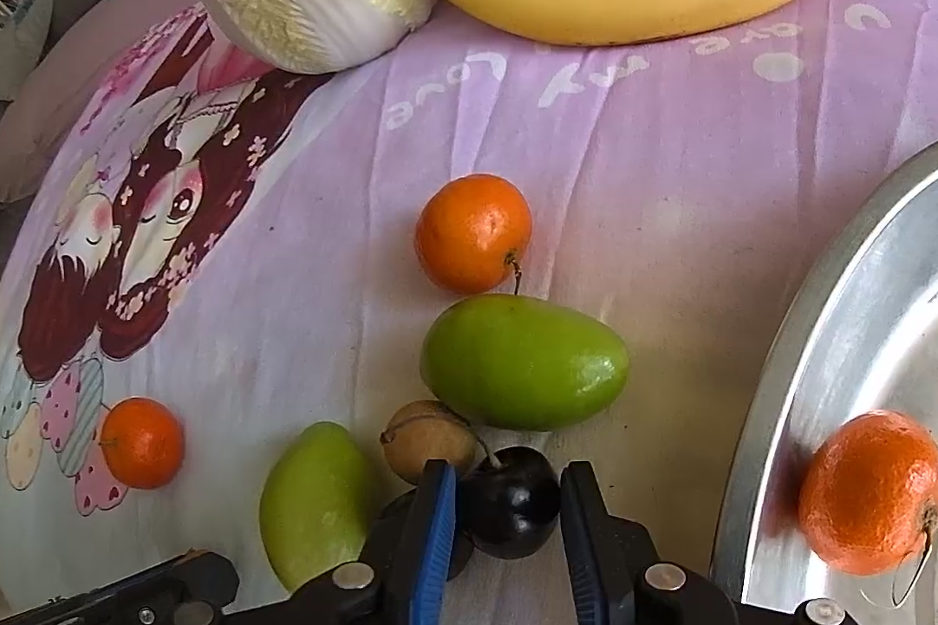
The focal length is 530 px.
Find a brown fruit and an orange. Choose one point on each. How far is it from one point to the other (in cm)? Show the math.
Brown fruit: pixel (421, 430), depth ≈ 14.2 cm
Orange: pixel (874, 492), depth ≈ 8.3 cm
Offset across the image ≈ 9.6 cm
Depth offset = 14.2 - 8.3 = 5.9 cm
Total distance = √(offset across the image² + depth offset²) = √(9.6² + 5.9²) = 11.3 cm
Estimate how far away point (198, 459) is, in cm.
18.9
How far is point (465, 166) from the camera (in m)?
0.184
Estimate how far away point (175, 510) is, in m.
0.186
